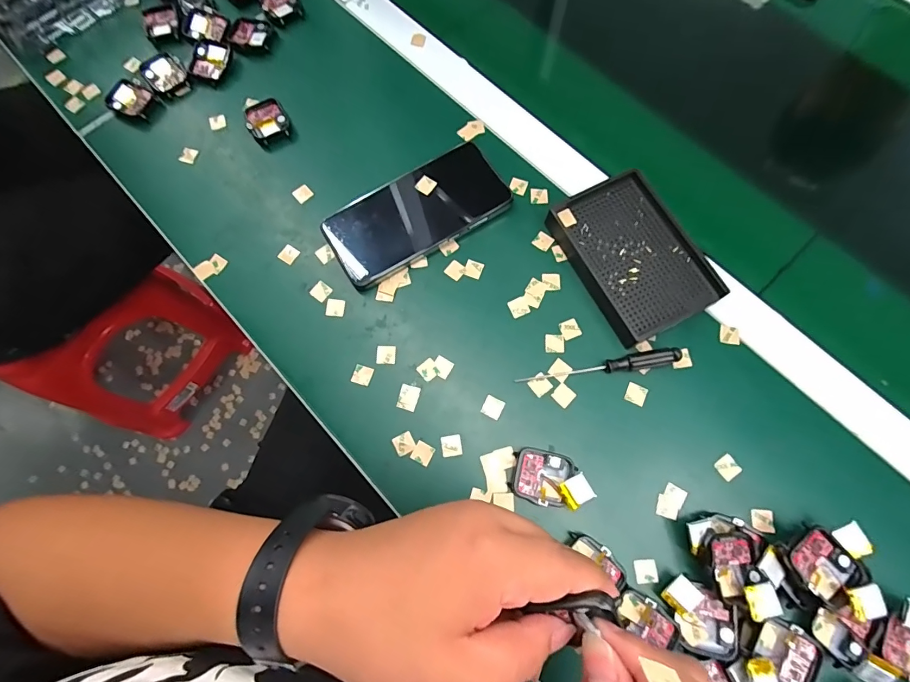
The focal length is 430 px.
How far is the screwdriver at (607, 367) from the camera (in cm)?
34.8
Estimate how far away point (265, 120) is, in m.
0.41
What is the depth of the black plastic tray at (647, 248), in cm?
37.2
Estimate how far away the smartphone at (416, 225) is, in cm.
38.9
